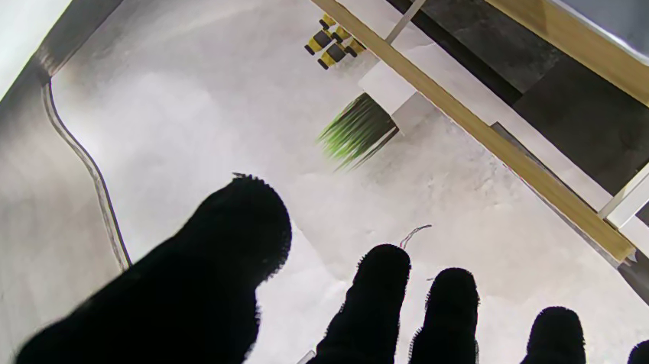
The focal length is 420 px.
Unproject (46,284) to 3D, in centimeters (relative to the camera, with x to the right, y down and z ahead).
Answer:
(-64.6, 24.2, 108.1)

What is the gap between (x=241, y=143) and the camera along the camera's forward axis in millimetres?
800

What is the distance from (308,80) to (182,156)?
319mm

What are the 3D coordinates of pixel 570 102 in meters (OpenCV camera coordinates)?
(0.314, -0.102, 0.495)

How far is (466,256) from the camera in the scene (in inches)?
20.83

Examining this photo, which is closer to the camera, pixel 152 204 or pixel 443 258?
pixel 443 258

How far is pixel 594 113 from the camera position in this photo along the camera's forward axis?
477mm

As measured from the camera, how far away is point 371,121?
65.1 centimetres

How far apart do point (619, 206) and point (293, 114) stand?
55.4cm

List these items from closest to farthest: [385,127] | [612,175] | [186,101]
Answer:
1. [612,175]
2. [385,127]
3. [186,101]

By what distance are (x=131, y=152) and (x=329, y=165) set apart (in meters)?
0.523

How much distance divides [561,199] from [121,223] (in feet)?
2.985

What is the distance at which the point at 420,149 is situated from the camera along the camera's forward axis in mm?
596

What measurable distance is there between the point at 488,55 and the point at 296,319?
0.486 metres

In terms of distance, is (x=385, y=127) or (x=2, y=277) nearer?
(x=385, y=127)

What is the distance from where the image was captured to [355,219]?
63.1cm

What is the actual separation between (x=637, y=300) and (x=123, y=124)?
1.031 m

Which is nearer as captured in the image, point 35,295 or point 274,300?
point 274,300

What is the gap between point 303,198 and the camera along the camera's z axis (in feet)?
2.281

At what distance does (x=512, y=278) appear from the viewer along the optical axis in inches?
19.36

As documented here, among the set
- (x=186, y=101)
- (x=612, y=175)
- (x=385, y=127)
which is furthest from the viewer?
(x=186, y=101)

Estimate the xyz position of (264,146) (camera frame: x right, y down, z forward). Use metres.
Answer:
(-0.102, -0.064, 0.766)

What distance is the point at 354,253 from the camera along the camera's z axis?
0.624 metres
